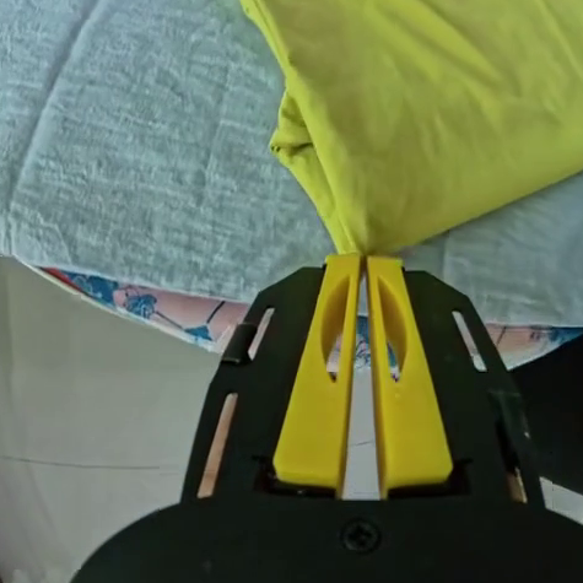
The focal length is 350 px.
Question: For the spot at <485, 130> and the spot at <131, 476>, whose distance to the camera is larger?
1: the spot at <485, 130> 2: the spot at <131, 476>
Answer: 2

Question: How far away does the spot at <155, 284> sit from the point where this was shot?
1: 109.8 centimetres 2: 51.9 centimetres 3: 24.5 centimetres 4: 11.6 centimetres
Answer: 3

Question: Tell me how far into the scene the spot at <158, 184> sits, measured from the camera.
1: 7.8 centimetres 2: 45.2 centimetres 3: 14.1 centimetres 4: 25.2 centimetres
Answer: 4

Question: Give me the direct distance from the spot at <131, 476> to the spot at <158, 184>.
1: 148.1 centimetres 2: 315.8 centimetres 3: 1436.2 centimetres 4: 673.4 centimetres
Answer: 1

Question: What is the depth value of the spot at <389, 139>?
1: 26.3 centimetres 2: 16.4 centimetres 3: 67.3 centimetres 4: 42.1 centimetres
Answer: 1

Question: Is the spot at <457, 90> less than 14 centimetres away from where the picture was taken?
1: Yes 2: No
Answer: 2

